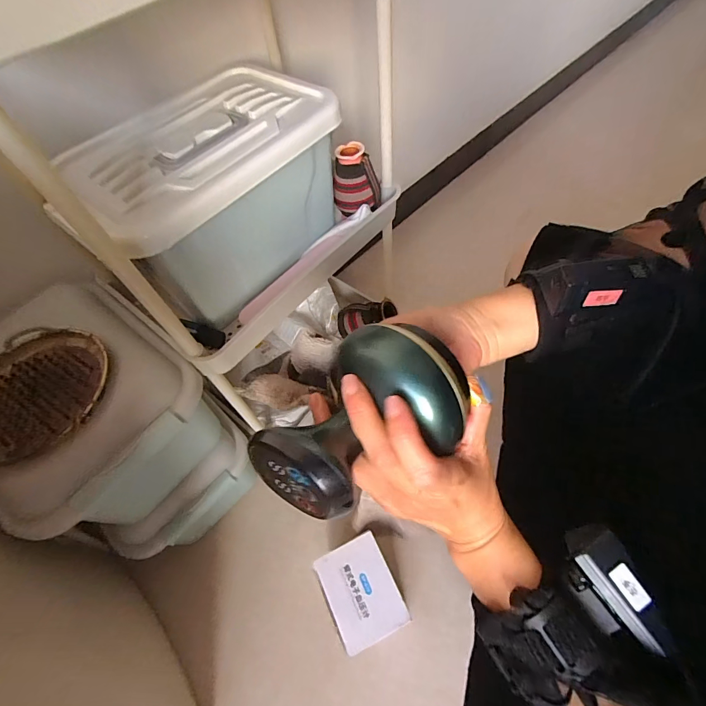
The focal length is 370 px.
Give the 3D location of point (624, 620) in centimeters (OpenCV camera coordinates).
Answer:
(16.0, 15.8, 22.1)

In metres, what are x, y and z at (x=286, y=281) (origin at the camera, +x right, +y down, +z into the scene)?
(-0.085, -0.091, 0.477)

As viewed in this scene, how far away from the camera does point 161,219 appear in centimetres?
32.5

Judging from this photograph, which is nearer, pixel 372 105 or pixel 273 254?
pixel 273 254

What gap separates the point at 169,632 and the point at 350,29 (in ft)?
3.05

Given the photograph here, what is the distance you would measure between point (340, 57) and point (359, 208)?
0.958 ft

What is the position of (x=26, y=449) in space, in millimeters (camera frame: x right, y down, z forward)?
(-288, 85, 330)

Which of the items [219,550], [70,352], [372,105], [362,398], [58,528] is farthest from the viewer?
[372,105]

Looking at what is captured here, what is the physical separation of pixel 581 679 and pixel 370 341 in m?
0.22

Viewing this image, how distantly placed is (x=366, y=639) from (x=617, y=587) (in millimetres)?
295

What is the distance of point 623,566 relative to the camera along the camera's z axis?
8.98 inches

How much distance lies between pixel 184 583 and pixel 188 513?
6.55 inches

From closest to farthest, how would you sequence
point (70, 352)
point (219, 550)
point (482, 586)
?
point (482, 586) → point (70, 352) → point (219, 550)

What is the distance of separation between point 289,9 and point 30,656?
86.3 cm

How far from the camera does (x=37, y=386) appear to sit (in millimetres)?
369

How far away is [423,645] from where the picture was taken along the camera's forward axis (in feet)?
1.76

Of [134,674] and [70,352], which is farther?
[134,674]

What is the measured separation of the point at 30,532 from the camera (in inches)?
12.91

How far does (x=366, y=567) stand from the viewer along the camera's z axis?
17.83 inches

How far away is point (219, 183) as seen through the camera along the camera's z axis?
0.35 metres

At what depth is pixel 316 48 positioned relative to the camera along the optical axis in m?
0.57

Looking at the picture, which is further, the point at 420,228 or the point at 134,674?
the point at 420,228

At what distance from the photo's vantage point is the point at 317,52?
22.69 inches
